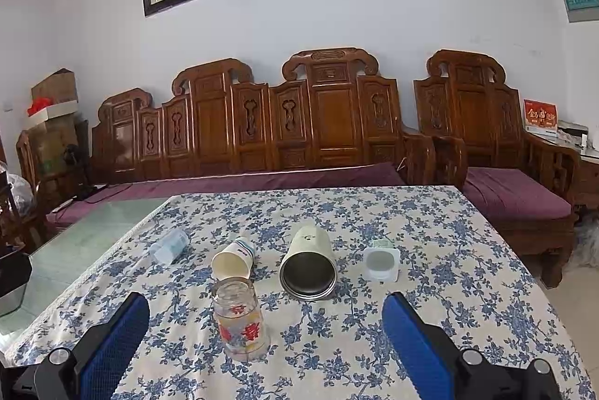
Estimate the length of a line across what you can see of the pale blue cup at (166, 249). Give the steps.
Real span ≈ 9.7 cm
Edges: (154, 261), (186, 233)
Apparent span = √((186 − 154)² + (261 − 233)²) = 43 px
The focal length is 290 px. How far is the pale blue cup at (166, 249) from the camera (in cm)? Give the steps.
Depth = focal length × real span ÷ apparent span = 290 × 9.7 ÷ 43 = 65.4 cm
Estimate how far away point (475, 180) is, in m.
1.012
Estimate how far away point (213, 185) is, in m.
1.489
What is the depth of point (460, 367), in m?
0.062
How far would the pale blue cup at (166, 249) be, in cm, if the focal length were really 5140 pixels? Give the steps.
Depth = focal length × real span ÷ apparent span = 5140 × 9.7 ÷ 43 = 1159.5 cm
